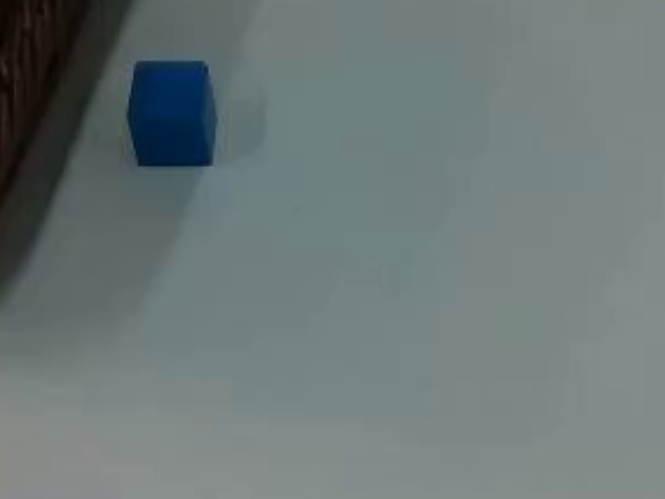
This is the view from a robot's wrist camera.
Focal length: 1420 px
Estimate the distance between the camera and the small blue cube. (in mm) The depth at the small blue cube is 527 millimeters.
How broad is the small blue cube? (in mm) Side to side, the width of the small blue cube is about 34 millimeters.
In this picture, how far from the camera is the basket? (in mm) The basket sits 527 millimeters from the camera.
